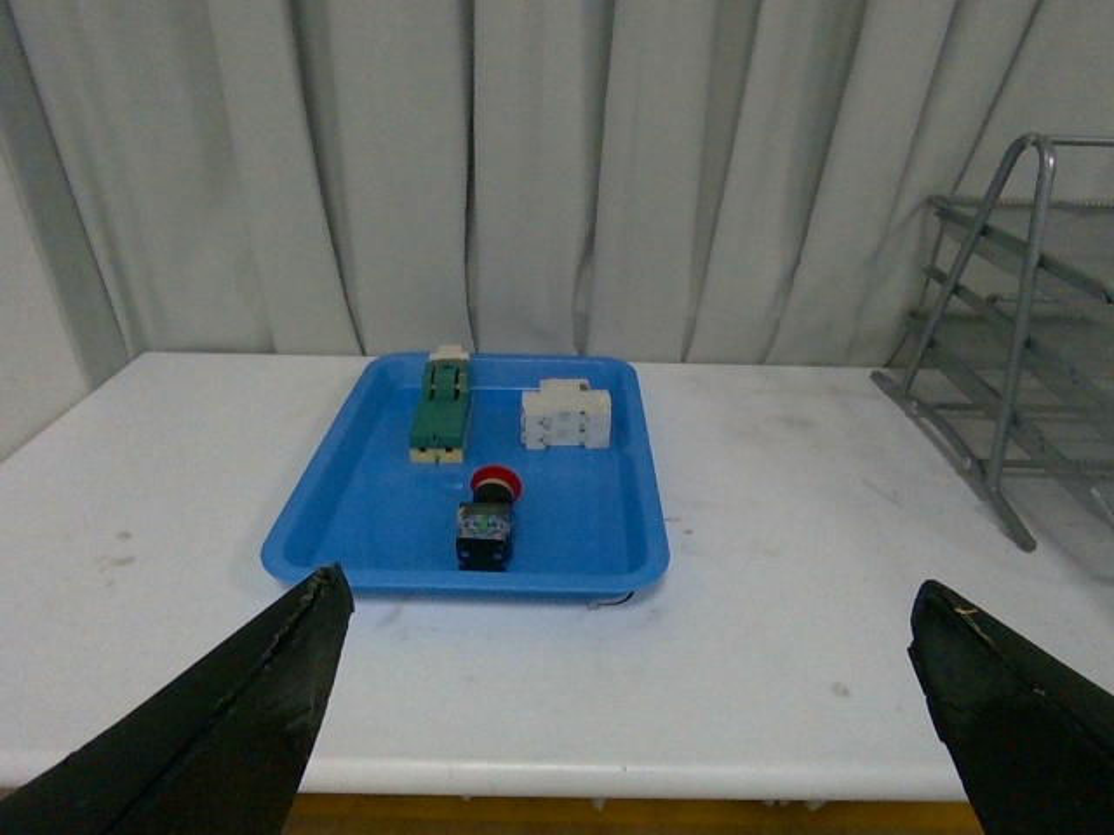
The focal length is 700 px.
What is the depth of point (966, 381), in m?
0.599
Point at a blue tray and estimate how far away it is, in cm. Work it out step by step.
Pixel: (364, 522)
Edge pixels: (308, 466), (657, 484)
Span in pixels = √((657 - 308)² + (484 - 466)²) = 349 px
Physical span ≈ 26.6 cm
Depth = focal length · physical span / span in pixels = 700 · 26.6 / 349 = 53.4 cm
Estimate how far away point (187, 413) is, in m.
0.667
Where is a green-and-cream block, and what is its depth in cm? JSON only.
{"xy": [442, 407], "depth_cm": 62.3}
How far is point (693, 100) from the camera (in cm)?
60.2
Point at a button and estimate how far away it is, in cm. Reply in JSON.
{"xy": [491, 515], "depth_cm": 48.4}
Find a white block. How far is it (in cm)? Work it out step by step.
Pixel: (568, 418)
Edge pixels: (521, 414), (611, 414)
Span in pixels = 611 - 521 = 90 px
Physical span ≈ 7.8 cm
Depth = focal length · physical span / span in pixels = 700 · 7.8 / 90 = 60.7 cm
